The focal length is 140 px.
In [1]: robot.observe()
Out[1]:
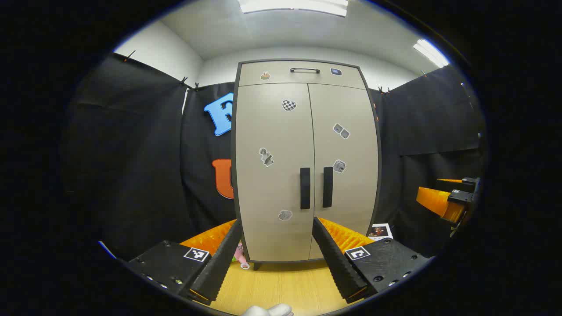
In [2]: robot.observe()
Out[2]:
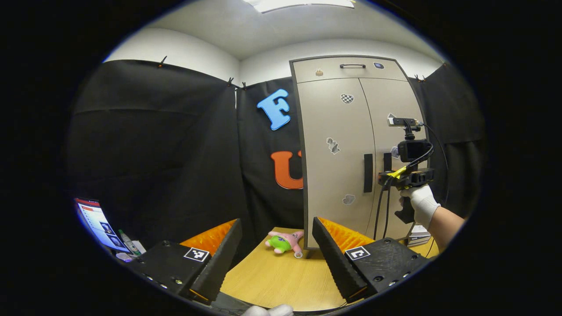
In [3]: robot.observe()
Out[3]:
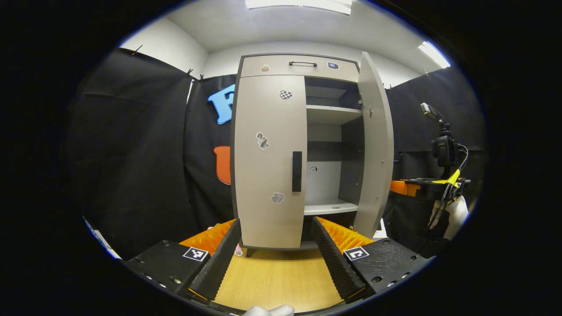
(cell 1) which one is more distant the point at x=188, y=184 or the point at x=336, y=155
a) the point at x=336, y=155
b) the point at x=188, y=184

b

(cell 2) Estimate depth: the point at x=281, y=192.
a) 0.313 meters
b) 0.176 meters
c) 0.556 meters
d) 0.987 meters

d

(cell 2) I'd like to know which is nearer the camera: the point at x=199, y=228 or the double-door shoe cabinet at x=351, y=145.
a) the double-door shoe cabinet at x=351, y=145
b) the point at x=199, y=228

a

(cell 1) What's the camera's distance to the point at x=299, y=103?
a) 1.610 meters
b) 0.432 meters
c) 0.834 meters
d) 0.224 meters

b

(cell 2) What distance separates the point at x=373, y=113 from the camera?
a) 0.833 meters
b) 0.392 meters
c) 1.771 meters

b

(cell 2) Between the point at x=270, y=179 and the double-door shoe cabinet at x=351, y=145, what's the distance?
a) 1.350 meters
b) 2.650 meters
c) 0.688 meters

c

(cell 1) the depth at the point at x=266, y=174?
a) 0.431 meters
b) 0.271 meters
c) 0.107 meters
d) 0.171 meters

a

